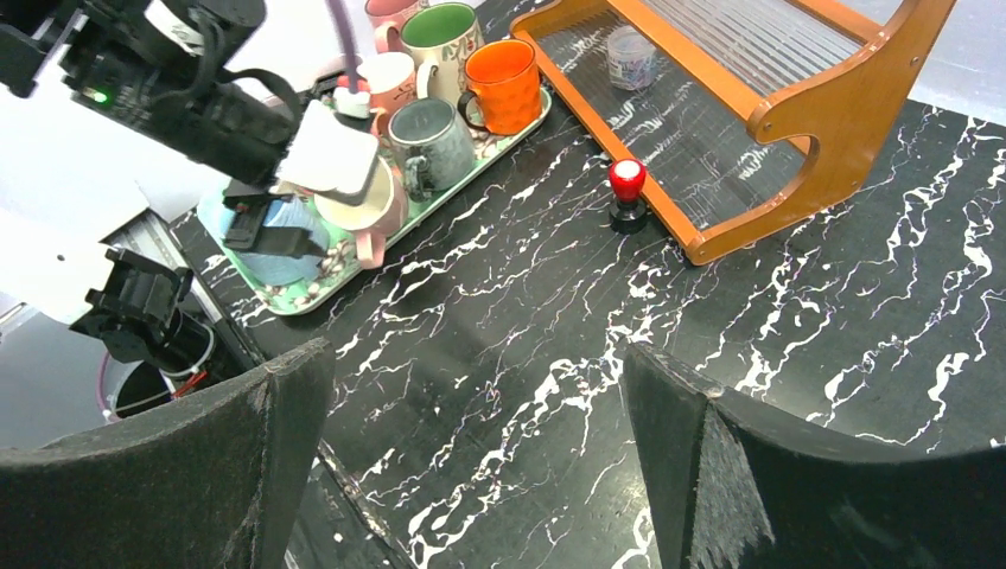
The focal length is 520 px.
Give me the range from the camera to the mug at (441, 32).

Its depth is about 0.657m.

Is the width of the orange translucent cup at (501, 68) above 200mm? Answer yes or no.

no

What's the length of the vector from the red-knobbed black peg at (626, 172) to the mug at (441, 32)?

Best guess: 0.336m.

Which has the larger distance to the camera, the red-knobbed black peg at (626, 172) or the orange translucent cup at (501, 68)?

Probably the orange translucent cup.

